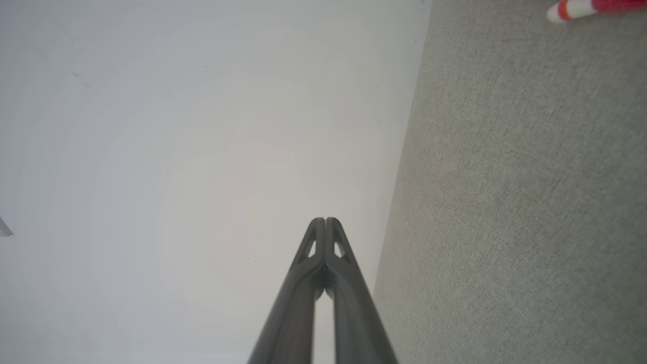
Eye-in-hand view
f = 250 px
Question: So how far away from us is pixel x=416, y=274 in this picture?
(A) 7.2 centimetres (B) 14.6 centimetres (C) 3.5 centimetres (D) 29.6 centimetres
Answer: (D) 29.6 centimetres

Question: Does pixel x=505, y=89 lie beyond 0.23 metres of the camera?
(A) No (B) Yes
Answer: (A) No

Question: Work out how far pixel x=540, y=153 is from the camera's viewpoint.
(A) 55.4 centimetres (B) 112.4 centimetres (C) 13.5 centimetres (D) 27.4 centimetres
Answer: (C) 13.5 centimetres

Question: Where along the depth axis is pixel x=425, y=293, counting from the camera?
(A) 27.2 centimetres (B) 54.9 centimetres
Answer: (A) 27.2 centimetres

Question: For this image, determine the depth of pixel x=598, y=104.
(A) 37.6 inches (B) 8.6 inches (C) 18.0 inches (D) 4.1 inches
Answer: (D) 4.1 inches

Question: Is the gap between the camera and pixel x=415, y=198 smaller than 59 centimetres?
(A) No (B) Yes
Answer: (B) Yes

